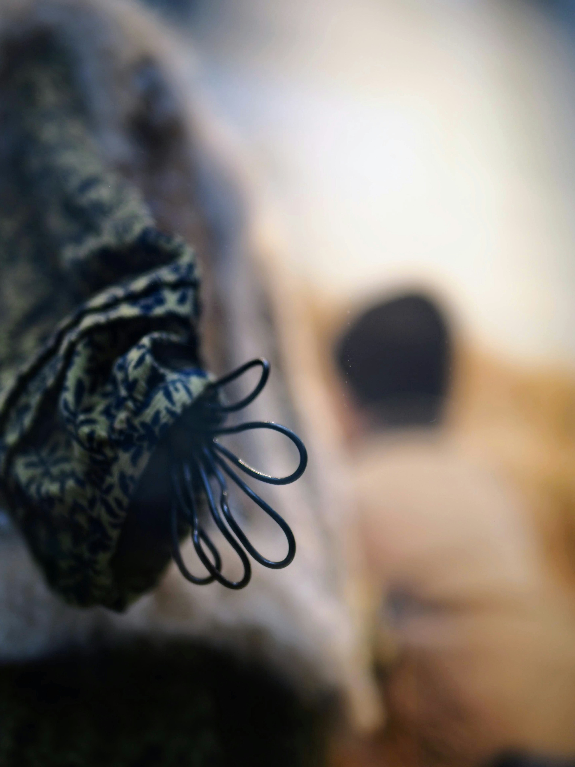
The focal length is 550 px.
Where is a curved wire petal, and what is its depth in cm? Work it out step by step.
Position in the image: (222, 530)
Edge pixels: (196, 456), (239, 588)
Span in pixels = √((239 − 196)² + (588 − 456)²) = 139 px
Actual span ≈ 4.2 cm
Distance from the camera = focal length × actual span / span in pixels = 550 × 4.2 / 139 = 16.6 cm
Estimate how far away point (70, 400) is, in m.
0.184
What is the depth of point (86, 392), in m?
0.189
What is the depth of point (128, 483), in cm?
17.4
